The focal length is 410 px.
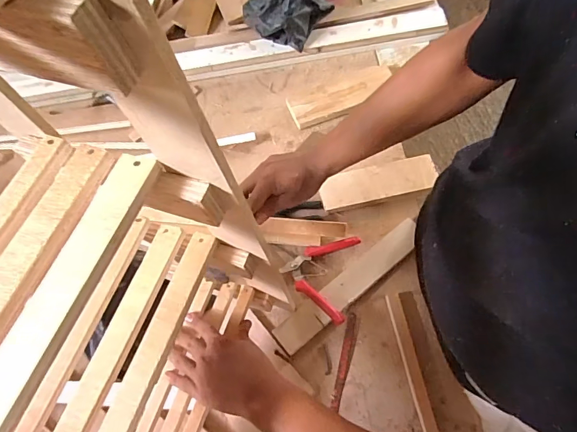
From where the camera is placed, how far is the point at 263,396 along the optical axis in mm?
461

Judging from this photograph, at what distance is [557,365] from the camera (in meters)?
0.309

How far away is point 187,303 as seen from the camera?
42.3 cm

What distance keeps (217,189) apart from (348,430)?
255 millimetres

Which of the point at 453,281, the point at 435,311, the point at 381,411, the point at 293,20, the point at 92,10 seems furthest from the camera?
the point at 293,20

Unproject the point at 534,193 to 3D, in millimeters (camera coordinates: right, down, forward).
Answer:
(200, -19, 336)

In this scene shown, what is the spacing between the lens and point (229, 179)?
0.309m

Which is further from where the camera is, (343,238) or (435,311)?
(343,238)

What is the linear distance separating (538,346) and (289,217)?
1.518 feet

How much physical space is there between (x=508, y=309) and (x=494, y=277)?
3.7 cm

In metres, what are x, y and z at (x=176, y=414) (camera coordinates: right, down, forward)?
(-0.146, 0.259, 0.538)

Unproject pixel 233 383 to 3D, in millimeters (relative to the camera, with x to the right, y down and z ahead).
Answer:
(-64, 195, 479)

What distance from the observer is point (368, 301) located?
67.0 centimetres

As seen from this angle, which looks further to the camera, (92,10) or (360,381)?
(360,381)

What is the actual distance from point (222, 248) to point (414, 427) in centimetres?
38.6

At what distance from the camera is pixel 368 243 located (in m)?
0.717

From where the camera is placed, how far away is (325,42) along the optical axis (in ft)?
2.945

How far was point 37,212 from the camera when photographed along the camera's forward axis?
30.8cm

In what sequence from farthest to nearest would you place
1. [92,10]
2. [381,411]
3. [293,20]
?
[293,20] > [381,411] > [92,10]

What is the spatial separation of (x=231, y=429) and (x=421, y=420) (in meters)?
0.270

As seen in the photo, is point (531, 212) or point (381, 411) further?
point (381, 411)

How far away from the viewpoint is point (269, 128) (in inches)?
33.47

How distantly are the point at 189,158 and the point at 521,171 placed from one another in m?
0.273
